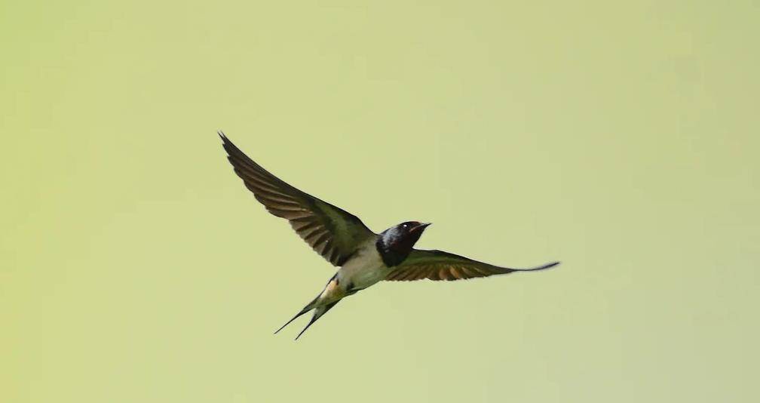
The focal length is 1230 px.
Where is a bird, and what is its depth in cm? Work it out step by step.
Pixel: (353, 240)
Edge pixels: (227, 158), (549, 268)
Size in the image = √((549 − 227)² + (268 − 158)²) = 340 px
Physical size ≈ 28.5 cm
Distance = focal length × physical size ÷ size in the image = 1230 × 28.5 ÷ 340 = 103.1 cm
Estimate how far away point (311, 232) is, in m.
1.045
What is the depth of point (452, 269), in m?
1.115
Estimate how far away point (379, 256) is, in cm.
102.3
